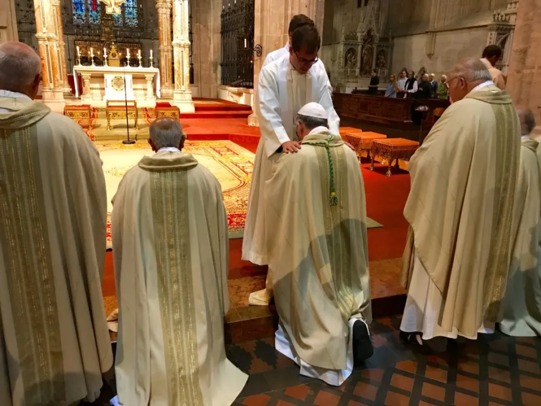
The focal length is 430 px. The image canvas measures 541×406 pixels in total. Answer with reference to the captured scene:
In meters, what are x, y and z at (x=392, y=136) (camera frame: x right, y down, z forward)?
(3.13, -1.72, 11.09)

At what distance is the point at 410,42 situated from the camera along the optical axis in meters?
17.4

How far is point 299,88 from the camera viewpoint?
3.12 meters

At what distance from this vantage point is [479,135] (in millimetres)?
2520

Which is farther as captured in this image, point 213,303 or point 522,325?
point 522,325

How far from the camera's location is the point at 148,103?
1235 centimetres

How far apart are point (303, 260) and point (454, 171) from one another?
1.06 m

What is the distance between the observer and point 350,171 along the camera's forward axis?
101 inches

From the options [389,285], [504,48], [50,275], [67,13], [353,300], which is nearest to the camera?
[50,275]

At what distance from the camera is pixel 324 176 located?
99.0 inches

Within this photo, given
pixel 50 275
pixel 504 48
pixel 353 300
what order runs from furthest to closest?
pixel 504 48 → pixel 353 300 → pixel 50 275

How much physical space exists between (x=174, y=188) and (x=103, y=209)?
1.26 ft

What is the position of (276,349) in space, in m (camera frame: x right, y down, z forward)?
(0.04, 0.97, 2.85)

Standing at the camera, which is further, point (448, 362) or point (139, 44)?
point (139, 44)

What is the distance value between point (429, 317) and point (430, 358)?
10.5 inches

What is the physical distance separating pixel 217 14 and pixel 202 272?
17.1 m

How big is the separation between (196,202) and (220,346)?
0.84m

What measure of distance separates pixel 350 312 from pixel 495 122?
4.64 ft

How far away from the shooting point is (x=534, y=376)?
8.79 feet

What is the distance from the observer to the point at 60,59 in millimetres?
12633

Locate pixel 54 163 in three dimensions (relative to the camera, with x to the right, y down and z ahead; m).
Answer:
(-0.96, -0.18, 1.91)

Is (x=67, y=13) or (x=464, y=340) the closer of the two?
(x=464, y=340)

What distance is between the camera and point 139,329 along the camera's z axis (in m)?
2.18
